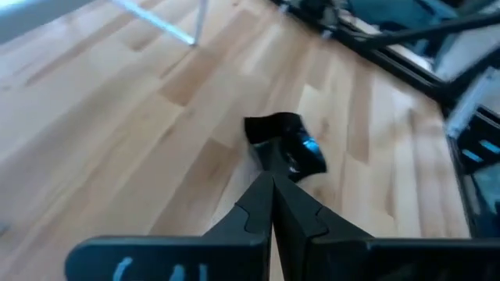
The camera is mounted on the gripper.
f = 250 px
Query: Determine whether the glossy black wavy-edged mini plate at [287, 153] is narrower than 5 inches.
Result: Yes.
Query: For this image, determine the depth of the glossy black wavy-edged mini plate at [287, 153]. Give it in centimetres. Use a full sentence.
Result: The camera sees the glossy black wavy-edged mini plate at [287, 153] at a depth of 29.5 centimetres.
